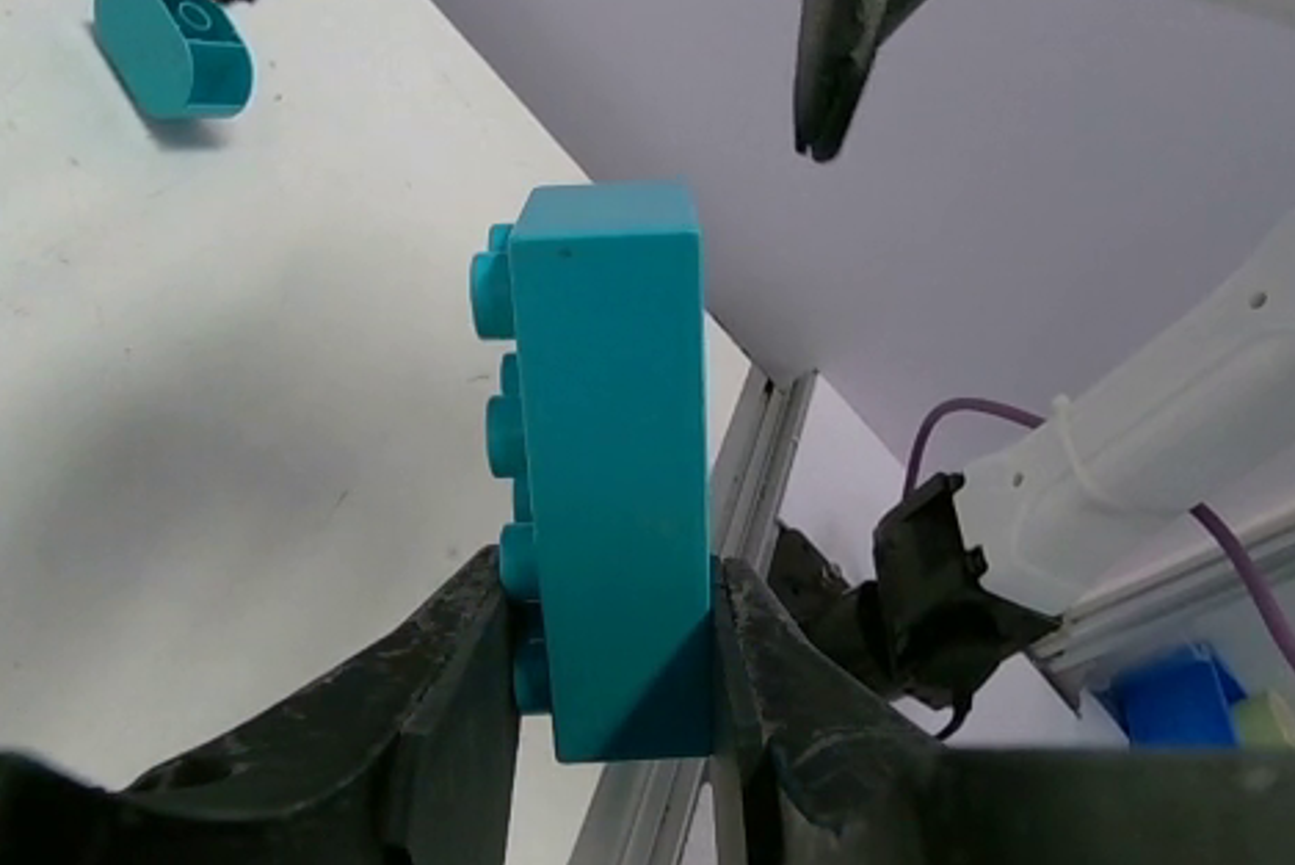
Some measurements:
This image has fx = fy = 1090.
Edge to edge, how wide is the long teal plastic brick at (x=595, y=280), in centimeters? Around 2.3 centimeters.
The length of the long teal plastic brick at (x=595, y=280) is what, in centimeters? Around 6.6 centimeters.
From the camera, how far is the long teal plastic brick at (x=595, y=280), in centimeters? Around 10.8 centimeters.
